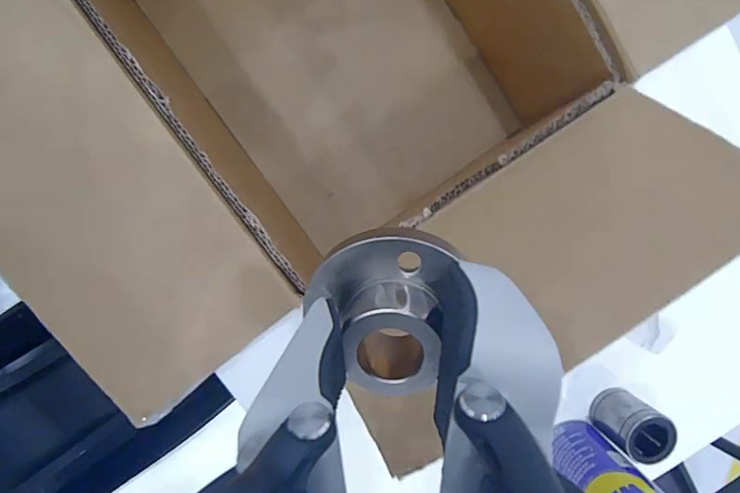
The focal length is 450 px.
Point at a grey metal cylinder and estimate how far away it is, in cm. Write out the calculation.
Pixel: (641, 431)
Endpoints: (596, 398), (670, 454)
Apparent span = √((670 - 596)² + (454 - 398)²) = 93 px
Physical span ≈ 8.6 cm
Depth = focal length · physical span / apparent span = 450 · 8.6 / 93 = 41.6 cm
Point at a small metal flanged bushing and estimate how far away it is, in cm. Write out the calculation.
Pixel: (377, 279)
Endpoints: (361, 385), (391, 231)
Apparent span = √((391 - 361)² + (385 - 231)²) = 157 px
Physical span ≈ 4.6 cm
Depth = focal length · physical span / apparent span = 450 · 4.6 / 157 = 13.2 cm
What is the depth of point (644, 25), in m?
0.25
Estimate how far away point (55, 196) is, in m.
0.23
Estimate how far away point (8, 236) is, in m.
0.23
